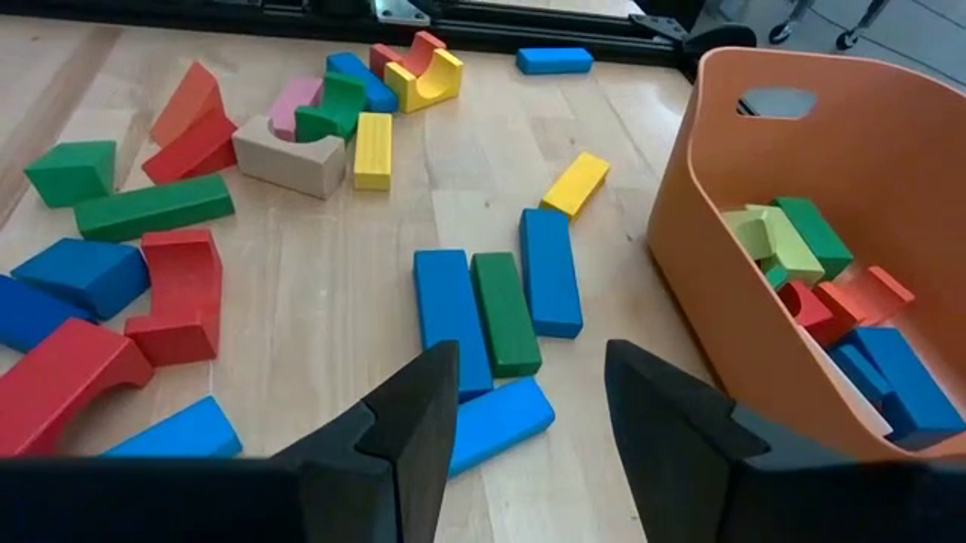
Q1. If the frame stays fixed, which way must the picture move to put the small green block @ column 71, row 174 in the centre, right or left?
A1. right

Q2. Moving straight from the camera at a steady speed, which of the red block @ column 85, row 361 or the yellow block @ column 373, row 133 would be reached sooner?
A2. the red block

Q3. Dragging a cursor across the photo from the right edge to the left edge, which would it pass first, the yellow block @ column 373, row 133 or the small green block @ column 71, row 174?
A3. the yellow block

Q4. If this photo were flipped left-to-right, would the red block @ column 85, row 361 appear to the left or right of the yellow block @ column 373, row 133?
A4. right

